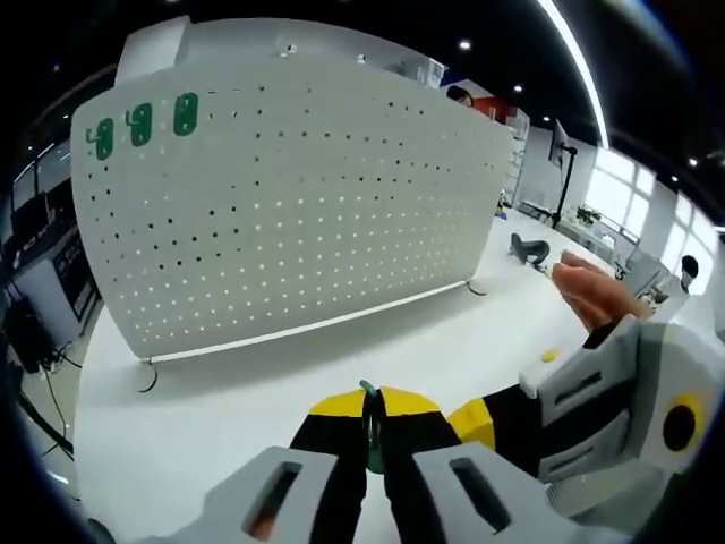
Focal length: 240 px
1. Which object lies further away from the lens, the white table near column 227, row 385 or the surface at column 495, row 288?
the surface at column 495, row 288
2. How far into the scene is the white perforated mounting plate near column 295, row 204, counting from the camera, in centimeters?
26 cm
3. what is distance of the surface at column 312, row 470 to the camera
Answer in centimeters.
5 cm
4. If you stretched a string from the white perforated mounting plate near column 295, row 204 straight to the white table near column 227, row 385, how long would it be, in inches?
10 in
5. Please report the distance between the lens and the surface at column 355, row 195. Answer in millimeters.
287 mm
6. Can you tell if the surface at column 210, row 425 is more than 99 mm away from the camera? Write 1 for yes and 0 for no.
1
